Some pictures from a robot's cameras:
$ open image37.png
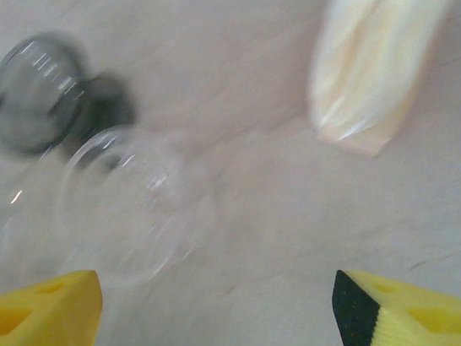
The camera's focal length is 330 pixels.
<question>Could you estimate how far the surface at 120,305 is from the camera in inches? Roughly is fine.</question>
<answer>12</answer>
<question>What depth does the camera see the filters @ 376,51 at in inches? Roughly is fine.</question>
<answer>7</answer>
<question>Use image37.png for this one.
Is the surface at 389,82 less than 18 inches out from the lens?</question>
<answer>yes</answer>
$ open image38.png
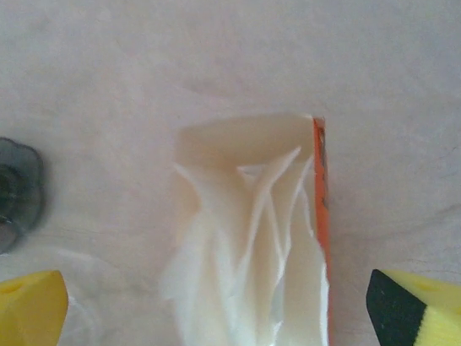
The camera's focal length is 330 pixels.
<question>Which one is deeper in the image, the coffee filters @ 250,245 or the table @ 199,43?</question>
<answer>table</answer>
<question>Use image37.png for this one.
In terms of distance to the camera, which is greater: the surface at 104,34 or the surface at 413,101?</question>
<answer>surface at 104,34</answer>
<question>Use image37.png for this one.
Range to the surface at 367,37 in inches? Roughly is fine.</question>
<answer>7</answer>
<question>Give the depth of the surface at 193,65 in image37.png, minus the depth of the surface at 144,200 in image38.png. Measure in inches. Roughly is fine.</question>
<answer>3</answer>
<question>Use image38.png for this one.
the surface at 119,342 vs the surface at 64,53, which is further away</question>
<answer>surface at 64,53</answer>
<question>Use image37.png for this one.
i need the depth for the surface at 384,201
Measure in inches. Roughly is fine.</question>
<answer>10</answer>
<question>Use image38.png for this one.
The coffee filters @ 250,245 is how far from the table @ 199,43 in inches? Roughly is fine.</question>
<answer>7</answer>
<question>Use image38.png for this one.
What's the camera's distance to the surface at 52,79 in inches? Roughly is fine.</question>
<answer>11</answer>
